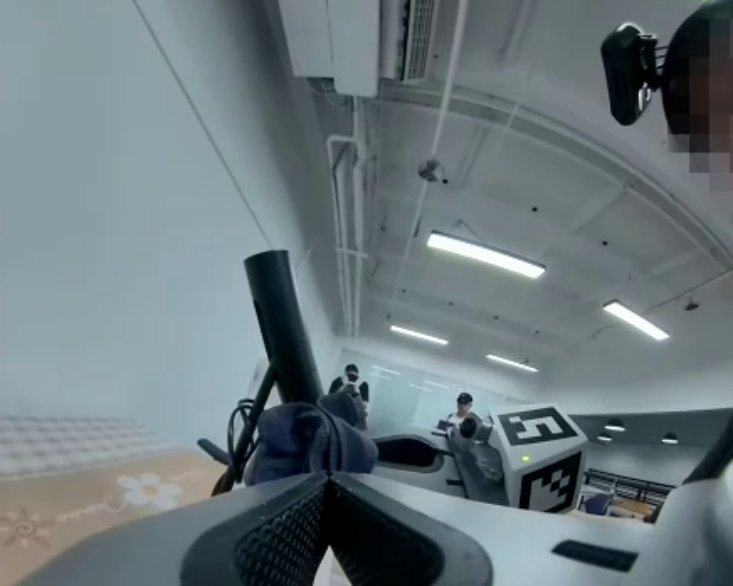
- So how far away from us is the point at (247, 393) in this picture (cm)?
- 206 cm.
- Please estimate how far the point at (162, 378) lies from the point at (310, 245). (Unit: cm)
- 229 cm.
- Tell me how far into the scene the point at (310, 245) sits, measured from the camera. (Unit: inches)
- 120 in.
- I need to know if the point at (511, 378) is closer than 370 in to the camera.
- Yes.
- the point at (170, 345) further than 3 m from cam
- No.
